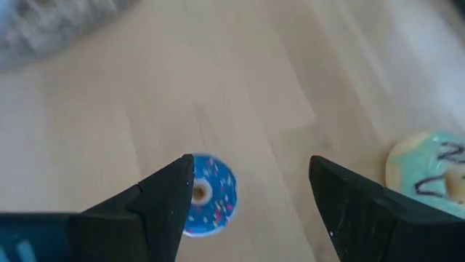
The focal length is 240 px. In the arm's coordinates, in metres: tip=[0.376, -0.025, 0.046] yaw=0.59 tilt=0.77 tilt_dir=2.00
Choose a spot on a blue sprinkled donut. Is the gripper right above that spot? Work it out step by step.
Blue sprinkled donut: at (207, 194)
Spot straight below the gripper: (237, 186)
Offset right in the image ≈ -0.019 m
Offset up in the image ≈ -0.005 m
Image right, in the arm's axes = (cos(yaw), sin(yaw)) = (cos(0.59), sin(0.59)) = (0.831, 0.556)
Image up, in the arm's axes = (-sin(yaw), cos(yaw)) = (-0.556, 0.831)
Move = offset right · image right + offset up · image up = -0.019 · (0.831, 0.556) + (-0.005) · (-0.556, 0.831) = (-0.013, -0.015) m
New position = tip + move = (0.376, -0.025) + (-0.013, -0.015) = (0.363, -0.040) m
Distance to move = √((-0.013)² + (-0.015)²) = 0.01985 m
Lined up (within 0.02 m)? 0.01985 < 0.02, so yes
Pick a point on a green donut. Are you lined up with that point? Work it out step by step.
Green donut: at (429, 171)
Spot straight below the gripper: (237, 186)
Offset right in the image ≈ 0.135 m
Offset up in the image ≈ 0.013 m
Image right, in the arm's axes = (cos(yaw), sin(yaw)) = (cos(0.59), sin(0.59)) = (0.831, 0.556)
Image up, in the arm's axes = (-sin(yaw), cos(yaw)) = (-0.556, 0.831)
Move = offset right · image right + offset up · image up = 0.135 · (0.831, 0.556) + 0.013 · (-0.556, 0.831) = (0.105, 0.086) m
New position = tip + move = (0.376, -0.025) + (0.105, 0.086) = (0.481, 0.061) m
Distance to move = √(0.105² + 0.086²) = 0.136 m
Lined up (within 0.02 m)? 0.136 ≥ 0.02, so no
